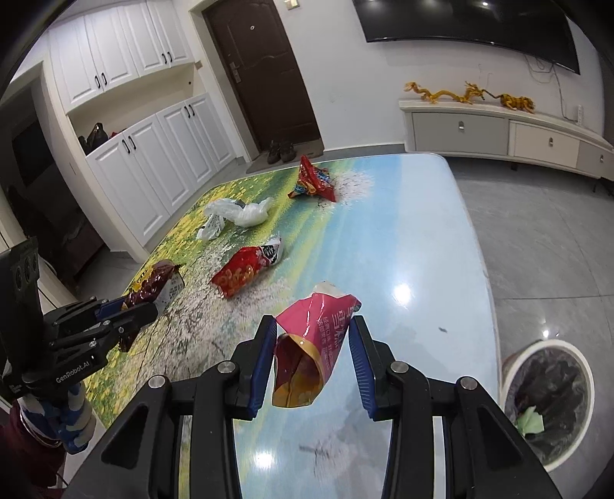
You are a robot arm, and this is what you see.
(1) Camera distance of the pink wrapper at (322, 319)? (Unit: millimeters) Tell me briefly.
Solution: Relative to the camera, the pink wrapper at (322, 319) sits at a depth of 106 mm.
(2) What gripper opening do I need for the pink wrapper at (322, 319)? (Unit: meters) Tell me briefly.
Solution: The real width of the pink wrapper at (322, 319) is roughly 0.029 m.
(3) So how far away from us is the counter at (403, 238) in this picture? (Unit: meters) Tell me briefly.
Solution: The z-distance from the camera to the counter at (403, 238) is 0.253 m.
